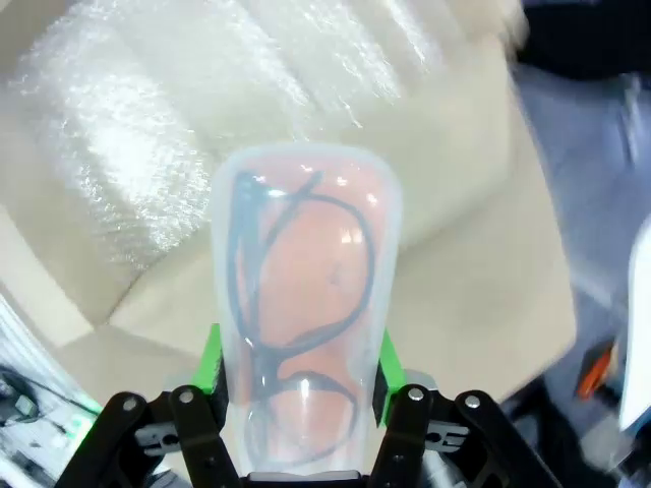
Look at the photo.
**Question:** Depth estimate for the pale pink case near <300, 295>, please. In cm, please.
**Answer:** 11.3

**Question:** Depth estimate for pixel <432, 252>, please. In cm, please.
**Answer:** 35.9

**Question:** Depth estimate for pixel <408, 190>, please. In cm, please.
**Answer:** 26.1

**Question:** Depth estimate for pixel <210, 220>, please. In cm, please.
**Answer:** 30.8

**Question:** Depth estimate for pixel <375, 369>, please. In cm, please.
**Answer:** 12.1

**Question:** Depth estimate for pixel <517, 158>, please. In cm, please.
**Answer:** 33.5

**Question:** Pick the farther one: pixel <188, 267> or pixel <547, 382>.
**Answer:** pixel <547, 382>

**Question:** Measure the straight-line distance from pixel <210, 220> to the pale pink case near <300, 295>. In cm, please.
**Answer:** 22.0

